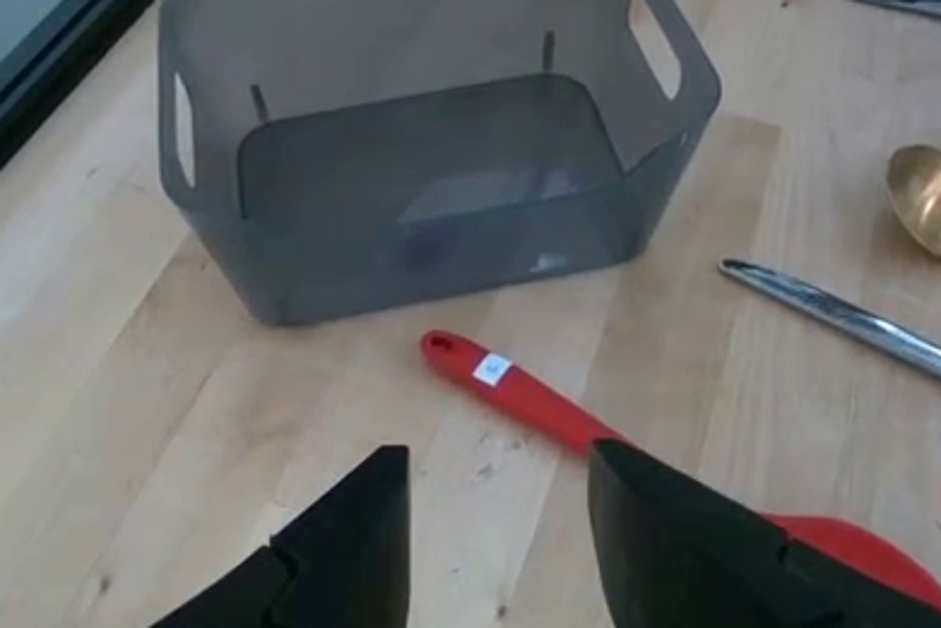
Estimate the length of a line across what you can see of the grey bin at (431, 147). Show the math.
Physical span ≈ 19.6 cm
Opposite edges: (161, 163), (711, 66)
Span in the image = √((711 − 161)² + (163 − 66)²) = 558 px
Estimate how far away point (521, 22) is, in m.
0.365
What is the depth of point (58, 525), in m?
0.283
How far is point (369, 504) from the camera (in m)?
0.083
